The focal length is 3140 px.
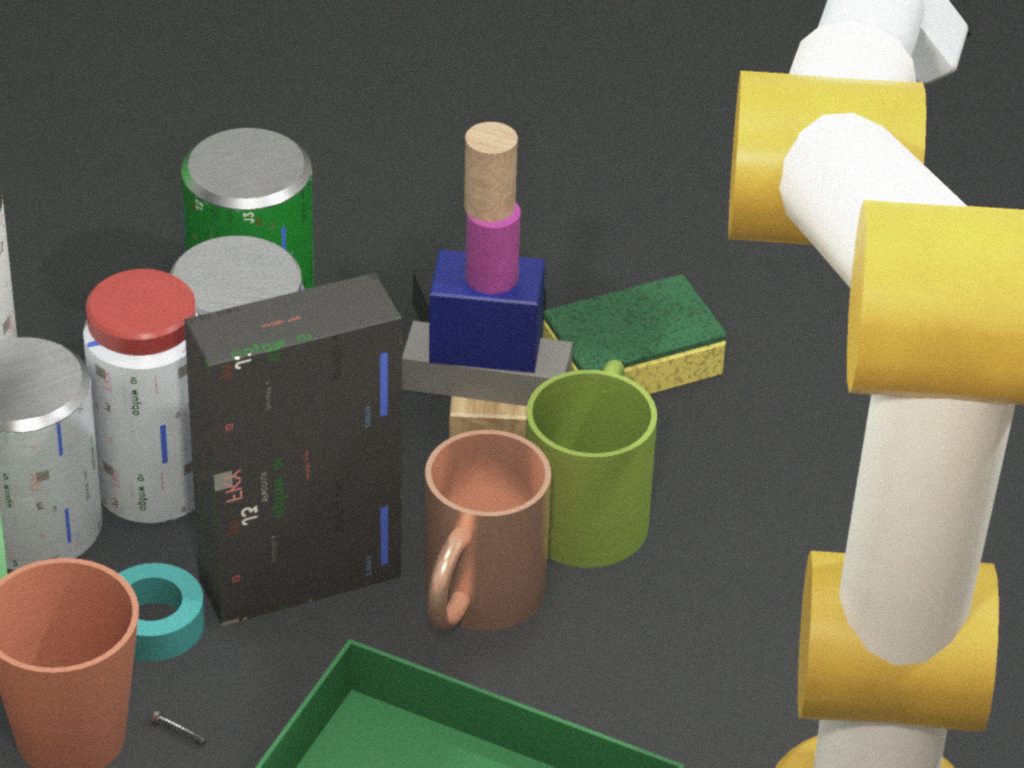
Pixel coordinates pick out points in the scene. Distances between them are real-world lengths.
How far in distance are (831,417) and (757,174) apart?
39.2cm

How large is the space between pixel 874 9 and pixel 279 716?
0.470 meters

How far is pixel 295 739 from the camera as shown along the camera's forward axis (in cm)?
157.6

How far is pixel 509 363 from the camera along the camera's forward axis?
1.747m

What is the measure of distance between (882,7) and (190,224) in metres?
0.462

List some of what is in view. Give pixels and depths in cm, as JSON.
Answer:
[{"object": "sponge", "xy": [643, 333], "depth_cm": 180.3}]

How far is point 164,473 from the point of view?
169.2 centimetres

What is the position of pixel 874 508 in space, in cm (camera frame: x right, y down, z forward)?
(15.6, 5.4, 135.6)

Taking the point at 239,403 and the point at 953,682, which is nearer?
the point at 953,682

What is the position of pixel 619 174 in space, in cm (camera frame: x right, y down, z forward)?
(6.7, -13.1, 196.7)

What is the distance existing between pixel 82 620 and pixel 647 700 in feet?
0.966

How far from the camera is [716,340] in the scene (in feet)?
5.922

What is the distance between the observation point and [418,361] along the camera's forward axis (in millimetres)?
1758

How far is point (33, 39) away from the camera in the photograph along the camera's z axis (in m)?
2.059

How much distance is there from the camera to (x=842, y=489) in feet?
5.766

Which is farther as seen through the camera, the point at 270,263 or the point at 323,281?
the point at 323,281

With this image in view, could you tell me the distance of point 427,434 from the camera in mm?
1783

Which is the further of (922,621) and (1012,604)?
(1012,604)
